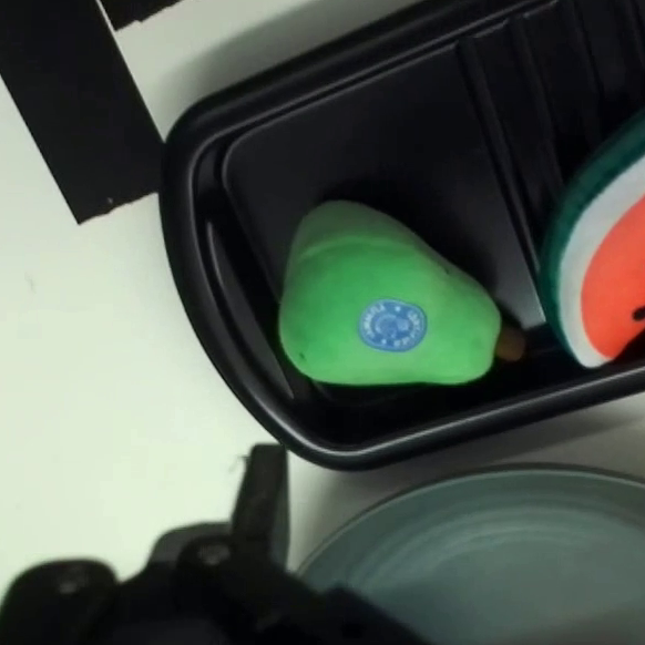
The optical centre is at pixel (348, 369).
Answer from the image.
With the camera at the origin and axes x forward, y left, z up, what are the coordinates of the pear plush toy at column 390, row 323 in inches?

(10.3, -0.6, 0.6)

